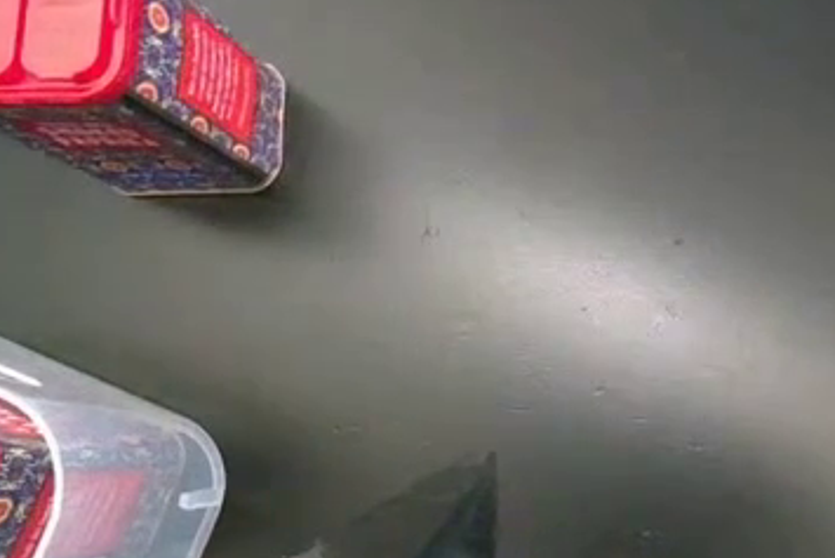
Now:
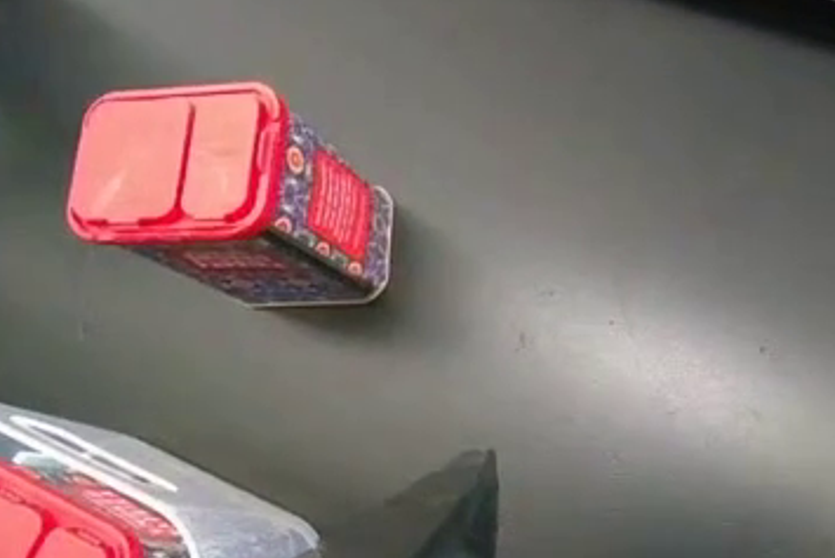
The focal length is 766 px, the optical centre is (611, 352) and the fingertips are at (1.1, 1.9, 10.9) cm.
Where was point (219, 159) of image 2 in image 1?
[64, 9]
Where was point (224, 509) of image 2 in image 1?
[98, 407]
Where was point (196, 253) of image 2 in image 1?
[51, 124]
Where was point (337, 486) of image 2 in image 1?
[234, 388]
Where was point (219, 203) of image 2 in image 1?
[67, 61]
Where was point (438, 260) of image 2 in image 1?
[331, 145]
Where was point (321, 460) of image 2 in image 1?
[212, 361]
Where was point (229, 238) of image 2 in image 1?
[81, 103]
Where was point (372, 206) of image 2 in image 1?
[259, 83]
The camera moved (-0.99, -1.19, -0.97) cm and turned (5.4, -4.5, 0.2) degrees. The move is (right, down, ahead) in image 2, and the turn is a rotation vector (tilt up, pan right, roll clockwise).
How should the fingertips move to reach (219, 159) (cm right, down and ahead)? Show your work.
Match in image 1: (64, 9)
Lens distortion: small
Without the rotation = (64, 9) rotated by (-5.4, 4.5, -0.2) degrees = (166, 108)
Disparity in x = 166 - 219 = -53 px
Pixels from centre = 166 - 611 = -445 px
Depth = (focal length * move right - pixels from centre * move ahead) / disparity = (766 * (-0.99) - (-445) * (-0.97)) / (-53) = (-758.34 - 431.65) / (-53) = -1189.99 / (-53) = 22.5 cm
Right of the camera = (x - centre x) * depth / focal length = (219 - 611) * 22.5 / 766 = -11.5 cm
Down from the camera = (y - centre y) * depth / focal length = (159 - 352) * 22.5 / 766 = -5.7 cm
Offset = (right, down, depth) - fingertips = (-11.5, -5.7, 22.5) - (1.1, 1.9, 10.9) = (-12.6, -7.6, 11.6) cm
Between the fingers? no
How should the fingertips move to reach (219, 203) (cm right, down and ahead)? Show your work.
Match in image 1: (67, 61)
Lens distortion: small
Without the rotation = (67, 61) rotated by (-5.4, 4.5, -0.2) degrees = (166, 155)
Disparity in x = 166 - 219 = -53 px
Pixels from centre = 166 - 611 = -445 px
Depth = (focal length * move right - pixels from centre * move ahead) / disparity = (766 * (-0.99) - (-445) * (-0.97)) / (-53) = (-758.34 - 431.65) / (-53) = -1189.99 / (-53) = 22.5 cm
Right of the camera = (x - centre x) * depth / focal length = (219 - 611) * 22.5 / 766 = -11.5 cm
Down from the camera = (y - centre y) * depth / focal length = (203 - 352) * 22.5 / 766 = -4.4 cm
Offset = (right, down, depth) - fingertips = (-11.5, -4.4, 22.5) - (1.1, 1.9, 10.9) = (-12.6, -6.3, 11.6) cm
Between the fingers? no
